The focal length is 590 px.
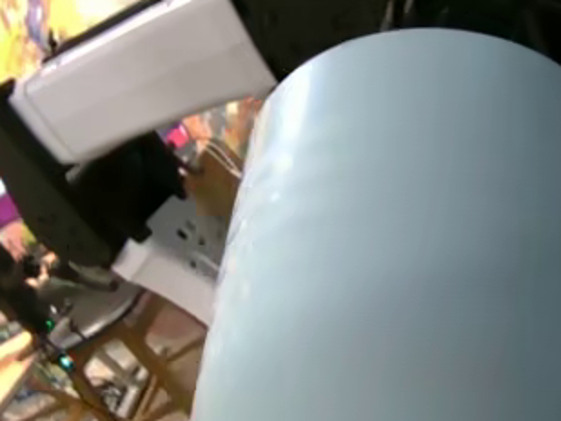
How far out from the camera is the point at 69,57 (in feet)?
1.174

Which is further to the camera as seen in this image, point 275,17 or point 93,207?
point 93,207

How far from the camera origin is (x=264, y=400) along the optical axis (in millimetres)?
69

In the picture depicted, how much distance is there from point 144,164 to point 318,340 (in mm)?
391

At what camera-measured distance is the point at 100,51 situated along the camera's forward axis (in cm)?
33.7

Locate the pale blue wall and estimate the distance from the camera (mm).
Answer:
[418,325], 66 mm

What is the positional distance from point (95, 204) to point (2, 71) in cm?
283.0

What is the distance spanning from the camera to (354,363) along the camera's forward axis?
0.066 m

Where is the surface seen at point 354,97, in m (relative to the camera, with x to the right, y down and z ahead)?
(0.011, -0.017, 0.087)

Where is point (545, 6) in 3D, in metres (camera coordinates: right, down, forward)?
(0.061, -0.047, 0.130)

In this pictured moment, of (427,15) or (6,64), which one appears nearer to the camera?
(427,15)

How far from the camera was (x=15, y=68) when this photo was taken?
2.934m

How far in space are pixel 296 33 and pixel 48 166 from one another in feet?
0.692

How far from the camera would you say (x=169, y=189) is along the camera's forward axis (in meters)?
0.453

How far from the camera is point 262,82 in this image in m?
0.292

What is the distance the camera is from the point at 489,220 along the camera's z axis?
72 mm

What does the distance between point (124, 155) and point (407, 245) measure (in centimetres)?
38.6

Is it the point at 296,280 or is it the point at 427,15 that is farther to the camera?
the point at 427,15
